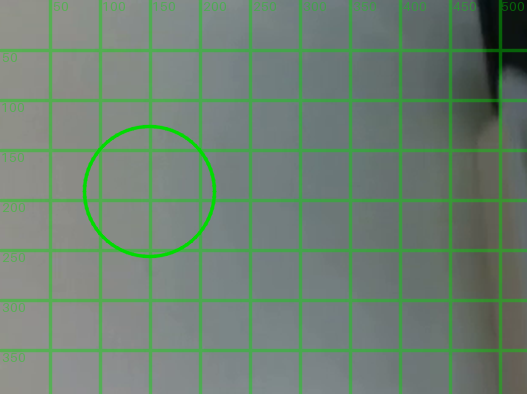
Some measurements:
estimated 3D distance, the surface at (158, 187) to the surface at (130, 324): 5 cm.
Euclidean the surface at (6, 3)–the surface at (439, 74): 19 cm.
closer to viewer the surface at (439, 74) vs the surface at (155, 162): The surface at (155, 162).
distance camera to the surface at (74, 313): 30 cm.
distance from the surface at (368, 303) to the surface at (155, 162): 9 cm.
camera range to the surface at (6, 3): 34 cm.
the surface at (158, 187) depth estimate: 33 cm.
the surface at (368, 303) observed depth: 35 cm.
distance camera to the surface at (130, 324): 30 cm.
